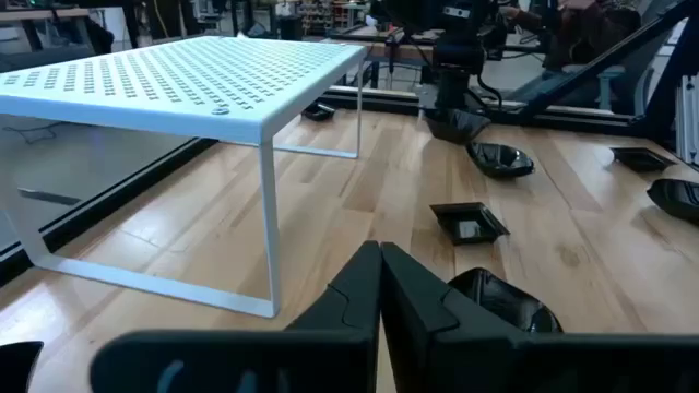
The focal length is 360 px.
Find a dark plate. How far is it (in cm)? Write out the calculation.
Position in the image: (504, 163)
Edges: (473, 161), (532, 161)
Span in pixels = 532 - 473 = 59 px
Physical span ~ 7.6 cm
Distance from the camera = focal length * physical span / span in pixels = 360 * 7.6 / 59 = 46.4 cm
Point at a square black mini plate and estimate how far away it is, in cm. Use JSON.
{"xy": [470, 224], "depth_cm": 36.4}
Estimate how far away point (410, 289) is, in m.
0.074
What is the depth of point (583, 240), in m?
0.362
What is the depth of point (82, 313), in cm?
26.0
